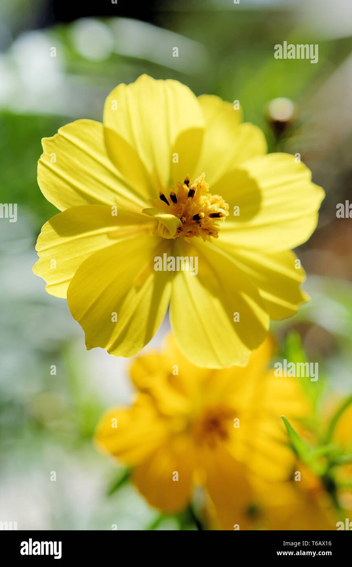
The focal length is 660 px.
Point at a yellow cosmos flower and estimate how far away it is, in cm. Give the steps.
Pixel: (177, 216)
Endpoints: (63, 127), (280, 318)
Size in pixels = √((280 - 63)² + (318 - 127)²) = 289 px
Actual size ≈ 5.7 cm
Depth = focal length × actual size / size in pixels = 660 × 5.7 / 289 = 13.0 cm
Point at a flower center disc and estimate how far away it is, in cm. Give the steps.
Pixel: (194, 209)
Endpoints: (169, 190), (219, 227)
Size in pixels = √((219 - 169)² + (227 - 190)²) = 62 px
Actual size ≈ 1.2 cm
Depth = focal length × actual size / size in pixels = 660 × 1.2 / 62 = 12.8 cm
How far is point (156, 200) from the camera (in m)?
0.130
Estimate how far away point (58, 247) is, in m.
0.121
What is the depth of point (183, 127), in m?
0.131
